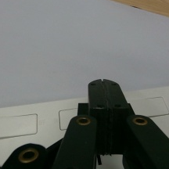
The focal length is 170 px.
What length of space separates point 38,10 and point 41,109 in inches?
6.44

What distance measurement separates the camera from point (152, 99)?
0.119 m

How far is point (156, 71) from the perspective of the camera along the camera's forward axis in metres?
0.164

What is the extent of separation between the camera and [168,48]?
183 millimetres

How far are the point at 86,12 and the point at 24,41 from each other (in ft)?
0.296

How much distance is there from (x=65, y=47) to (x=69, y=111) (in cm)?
9.3

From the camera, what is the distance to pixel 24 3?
23.7 cm

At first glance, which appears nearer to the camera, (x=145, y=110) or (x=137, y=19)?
(x=145, y=110)

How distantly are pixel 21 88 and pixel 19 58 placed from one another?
0.130ft

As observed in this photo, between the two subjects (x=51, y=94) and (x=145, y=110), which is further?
(x=51, y=94)

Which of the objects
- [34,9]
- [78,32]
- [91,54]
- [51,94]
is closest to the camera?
[51,94]

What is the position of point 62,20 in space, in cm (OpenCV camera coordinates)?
(-2.8, -8.0, 21.3)

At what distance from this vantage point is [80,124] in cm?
6.8

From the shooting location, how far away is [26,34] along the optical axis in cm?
19.8

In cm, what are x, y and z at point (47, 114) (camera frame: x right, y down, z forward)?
(-2.4, 2.0, 11.3)

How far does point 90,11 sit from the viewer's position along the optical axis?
0.225m

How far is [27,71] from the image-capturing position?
16.6 centimetres

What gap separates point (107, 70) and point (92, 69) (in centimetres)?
1.5

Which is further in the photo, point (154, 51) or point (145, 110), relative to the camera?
point (154, 51)

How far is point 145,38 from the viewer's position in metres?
0.193

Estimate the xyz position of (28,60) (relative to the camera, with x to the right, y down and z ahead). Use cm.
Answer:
(-5.7, -2.4, 17.4)

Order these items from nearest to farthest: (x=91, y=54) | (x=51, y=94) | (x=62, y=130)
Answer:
(x=62, y=130), (x=51, y=94), (x=91, y=54)

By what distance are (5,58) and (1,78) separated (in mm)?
27
